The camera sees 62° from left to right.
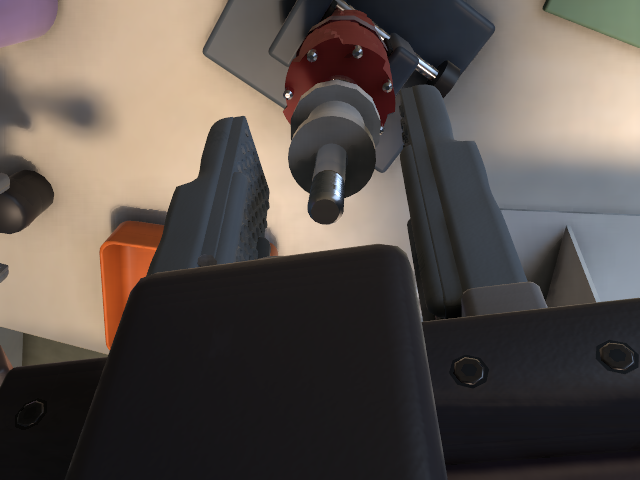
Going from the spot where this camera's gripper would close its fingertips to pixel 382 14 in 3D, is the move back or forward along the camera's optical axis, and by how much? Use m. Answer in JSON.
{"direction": "forward", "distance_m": 0.177}

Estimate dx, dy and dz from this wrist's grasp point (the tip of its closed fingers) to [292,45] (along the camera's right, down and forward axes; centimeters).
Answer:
(-1.8, -7.6, 13.1)

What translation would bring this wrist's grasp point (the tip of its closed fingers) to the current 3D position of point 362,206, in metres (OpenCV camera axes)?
(0.030, 0.002, 0.254)

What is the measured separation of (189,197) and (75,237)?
0.358m

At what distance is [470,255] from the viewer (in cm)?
9.4

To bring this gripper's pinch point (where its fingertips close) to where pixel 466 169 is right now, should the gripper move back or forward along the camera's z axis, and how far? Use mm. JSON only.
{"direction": "back", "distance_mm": 44}

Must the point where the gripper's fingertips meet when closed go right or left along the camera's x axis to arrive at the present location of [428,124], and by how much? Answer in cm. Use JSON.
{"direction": "right", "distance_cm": 2.3}

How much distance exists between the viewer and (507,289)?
3.39 inches

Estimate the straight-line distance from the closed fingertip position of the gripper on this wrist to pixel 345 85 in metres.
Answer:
0.022

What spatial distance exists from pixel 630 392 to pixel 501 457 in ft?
0.055

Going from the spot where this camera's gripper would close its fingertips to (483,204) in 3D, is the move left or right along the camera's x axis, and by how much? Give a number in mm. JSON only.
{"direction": "right", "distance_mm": 29}

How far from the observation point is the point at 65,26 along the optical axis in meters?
0.361

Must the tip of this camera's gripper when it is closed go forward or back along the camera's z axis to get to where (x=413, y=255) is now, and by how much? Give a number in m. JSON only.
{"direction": "back", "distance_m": 0.025}

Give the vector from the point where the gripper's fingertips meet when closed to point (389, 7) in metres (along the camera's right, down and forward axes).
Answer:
(0.040, -0.116, 0.175)

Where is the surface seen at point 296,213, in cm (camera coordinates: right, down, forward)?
(-1.8, -2.1, 41.6)

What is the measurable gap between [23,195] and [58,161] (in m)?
0.038

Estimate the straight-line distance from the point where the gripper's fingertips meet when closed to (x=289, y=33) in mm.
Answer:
153

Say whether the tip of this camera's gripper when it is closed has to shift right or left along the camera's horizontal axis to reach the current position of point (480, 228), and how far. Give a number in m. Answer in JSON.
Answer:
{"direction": "right", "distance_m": 0.027}

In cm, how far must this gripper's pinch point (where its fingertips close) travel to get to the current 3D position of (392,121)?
22.0

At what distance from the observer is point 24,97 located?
0.385 m
